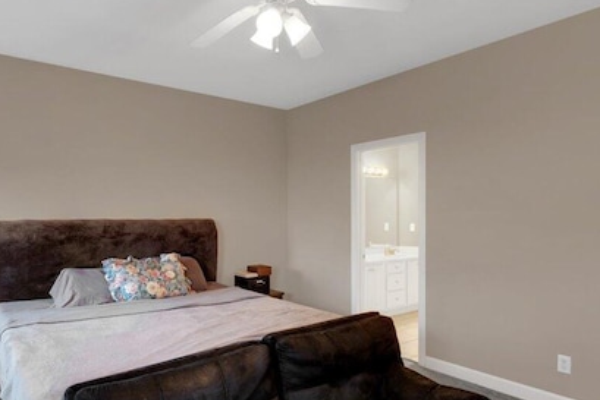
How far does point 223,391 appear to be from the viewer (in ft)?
5.26

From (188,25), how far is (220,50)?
50 cm

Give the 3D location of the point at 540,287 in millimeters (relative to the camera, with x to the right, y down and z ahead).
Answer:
(1731, 654, 3148)

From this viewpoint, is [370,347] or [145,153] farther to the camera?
[145,153]

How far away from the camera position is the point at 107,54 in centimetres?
329

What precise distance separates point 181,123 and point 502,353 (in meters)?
3.63

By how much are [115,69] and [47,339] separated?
2557 millimetres

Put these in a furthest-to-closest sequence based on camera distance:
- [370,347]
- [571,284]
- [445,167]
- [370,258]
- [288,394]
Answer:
[370,258], [445,167], [571,284], [370,347], [288,394]

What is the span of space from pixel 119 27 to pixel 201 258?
2.31 m

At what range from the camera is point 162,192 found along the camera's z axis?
4.08 meters

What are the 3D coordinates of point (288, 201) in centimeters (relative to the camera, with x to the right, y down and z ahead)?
(-18, 3, 523)

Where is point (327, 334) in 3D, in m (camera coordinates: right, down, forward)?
(0.13, 0.69, 2.04)

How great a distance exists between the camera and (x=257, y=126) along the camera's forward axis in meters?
4.98

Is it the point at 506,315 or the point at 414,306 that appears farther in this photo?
the point at 414,306

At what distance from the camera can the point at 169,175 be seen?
415cm

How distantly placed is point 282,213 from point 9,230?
3.02 meters

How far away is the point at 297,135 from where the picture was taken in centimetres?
516

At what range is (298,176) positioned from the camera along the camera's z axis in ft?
16.8

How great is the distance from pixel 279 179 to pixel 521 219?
275 cm

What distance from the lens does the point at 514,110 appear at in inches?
132

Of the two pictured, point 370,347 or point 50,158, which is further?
point 50,158

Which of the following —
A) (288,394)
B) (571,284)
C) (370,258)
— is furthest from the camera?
(370,258)

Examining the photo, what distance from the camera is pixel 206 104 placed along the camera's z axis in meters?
4.49
